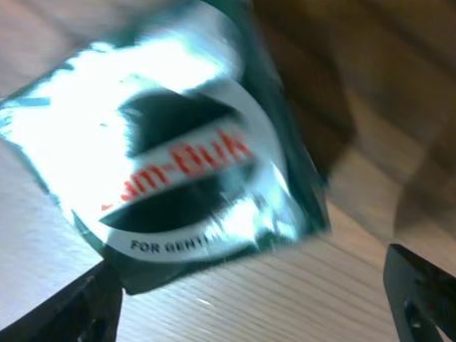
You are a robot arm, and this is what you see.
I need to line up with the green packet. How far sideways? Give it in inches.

left: 0.8

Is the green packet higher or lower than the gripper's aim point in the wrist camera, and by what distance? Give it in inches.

up: 1.8

